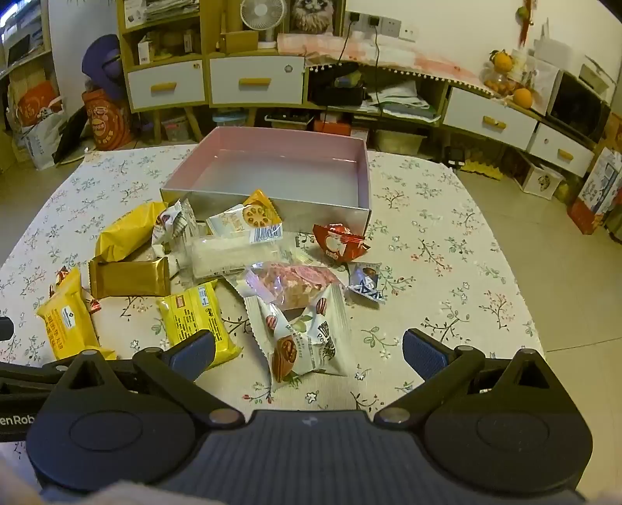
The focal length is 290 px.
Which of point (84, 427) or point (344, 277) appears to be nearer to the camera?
point (84, 427)

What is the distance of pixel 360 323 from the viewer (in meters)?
0.262

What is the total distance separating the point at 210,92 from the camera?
947 millimetres

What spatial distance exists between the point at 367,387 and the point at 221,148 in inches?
17.16

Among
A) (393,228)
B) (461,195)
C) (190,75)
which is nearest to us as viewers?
(393,228)

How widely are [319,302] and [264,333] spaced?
0.046 metres

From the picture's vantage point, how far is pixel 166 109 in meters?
1.024

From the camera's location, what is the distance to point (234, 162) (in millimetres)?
438

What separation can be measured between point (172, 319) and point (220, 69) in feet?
3.419

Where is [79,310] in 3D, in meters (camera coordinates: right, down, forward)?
(-0.213, 0.043, 0.204)

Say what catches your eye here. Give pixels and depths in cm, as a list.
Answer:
- red candy [340, 242]: 28.1 cm
- small blue-white candy [366, 281]: 27.0 cm
- pink packet [296, 284]: 22.4 cm
- empty pink-lined box [280, 170]: 42.8 cm

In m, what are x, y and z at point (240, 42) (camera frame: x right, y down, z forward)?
(-0.251, -0.818, 0.810)

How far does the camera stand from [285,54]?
32.96 inches

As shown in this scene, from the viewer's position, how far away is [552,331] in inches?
25.27

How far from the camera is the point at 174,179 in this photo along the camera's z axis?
0.336 meters

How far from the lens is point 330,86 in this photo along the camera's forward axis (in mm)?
914

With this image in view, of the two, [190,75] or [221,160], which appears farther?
[190,75]

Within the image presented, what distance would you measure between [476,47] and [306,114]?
2.971 feet
